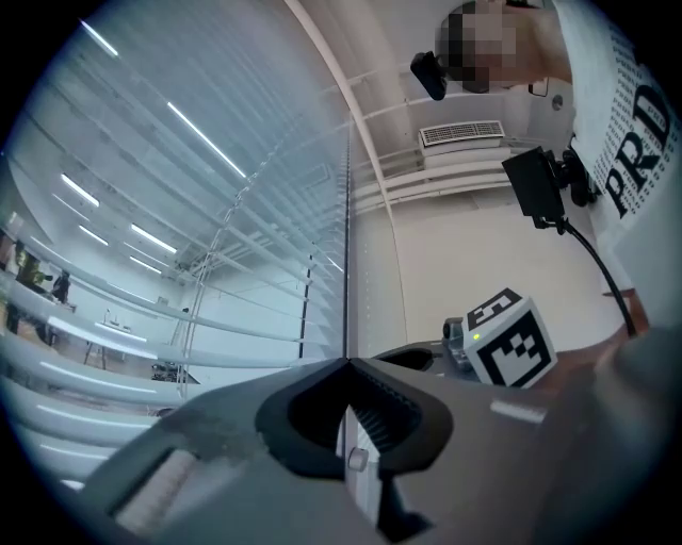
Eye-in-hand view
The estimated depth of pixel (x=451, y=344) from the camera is 0.14m.
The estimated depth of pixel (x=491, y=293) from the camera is 1.13m.
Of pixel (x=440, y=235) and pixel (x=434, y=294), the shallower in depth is pixel (x=434, y=294).
